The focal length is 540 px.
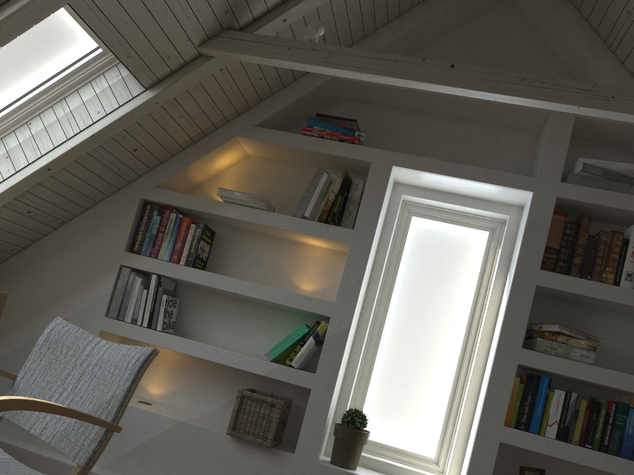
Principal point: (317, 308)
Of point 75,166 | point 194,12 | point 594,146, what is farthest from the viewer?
point 594,146

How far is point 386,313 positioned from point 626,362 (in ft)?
3.44

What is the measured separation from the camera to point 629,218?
2.28 m

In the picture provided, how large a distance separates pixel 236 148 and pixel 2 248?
120cm

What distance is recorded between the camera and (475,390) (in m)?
2.40

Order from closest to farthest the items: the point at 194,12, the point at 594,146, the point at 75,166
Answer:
the point at 194,12 < the point at 75,166 < the point at 594,146

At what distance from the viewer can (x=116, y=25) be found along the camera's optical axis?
177 cm

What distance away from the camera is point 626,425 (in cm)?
214

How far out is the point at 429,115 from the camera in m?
2.61

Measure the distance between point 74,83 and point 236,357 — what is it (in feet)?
4.20

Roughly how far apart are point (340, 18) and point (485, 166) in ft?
3.00

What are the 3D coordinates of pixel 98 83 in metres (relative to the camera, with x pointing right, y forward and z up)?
(-0.86, 2.14, 0.89)

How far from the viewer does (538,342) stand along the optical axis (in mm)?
2202

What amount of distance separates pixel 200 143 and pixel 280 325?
941mm

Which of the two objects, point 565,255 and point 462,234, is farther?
point 462,234

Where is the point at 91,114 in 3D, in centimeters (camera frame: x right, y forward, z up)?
(-88, 213, 76)

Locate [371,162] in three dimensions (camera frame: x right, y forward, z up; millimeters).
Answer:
(241, 2423, 650)

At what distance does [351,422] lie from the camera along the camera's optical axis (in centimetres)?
231

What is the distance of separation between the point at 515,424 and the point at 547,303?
571 mm

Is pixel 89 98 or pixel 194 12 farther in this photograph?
pixel 89 98

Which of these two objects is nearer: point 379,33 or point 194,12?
point 194,12

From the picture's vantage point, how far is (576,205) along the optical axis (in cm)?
229

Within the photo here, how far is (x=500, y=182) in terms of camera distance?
7.56ft
